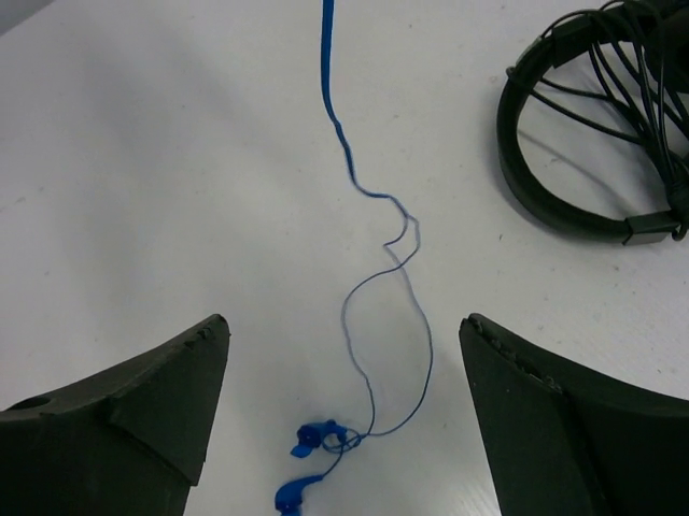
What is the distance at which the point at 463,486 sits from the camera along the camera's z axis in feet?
0.776

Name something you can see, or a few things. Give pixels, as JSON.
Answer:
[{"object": "thin blue cable", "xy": [399, 267]}]

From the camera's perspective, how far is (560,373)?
9.0 cm

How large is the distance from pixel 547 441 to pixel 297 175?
28.6cm

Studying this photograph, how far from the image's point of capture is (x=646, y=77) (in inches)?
10.72

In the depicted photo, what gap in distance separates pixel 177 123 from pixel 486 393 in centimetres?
37.1

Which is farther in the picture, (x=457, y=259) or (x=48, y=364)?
(x=48, y=364)

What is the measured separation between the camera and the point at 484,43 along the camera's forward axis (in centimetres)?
35.3

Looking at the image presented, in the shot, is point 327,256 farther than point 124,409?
Yes

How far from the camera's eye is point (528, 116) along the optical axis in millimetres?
317

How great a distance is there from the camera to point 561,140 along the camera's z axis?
305 millimetres

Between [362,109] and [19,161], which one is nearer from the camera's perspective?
[362,109]

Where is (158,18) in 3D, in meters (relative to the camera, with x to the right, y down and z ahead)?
(-0.207, -0.263, 0.454)

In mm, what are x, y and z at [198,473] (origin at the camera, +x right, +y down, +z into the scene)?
(-43, 61, 120)

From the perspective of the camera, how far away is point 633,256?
0.870ft

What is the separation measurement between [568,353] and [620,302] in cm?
4.6

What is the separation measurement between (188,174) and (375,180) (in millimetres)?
162

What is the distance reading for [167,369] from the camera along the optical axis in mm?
98
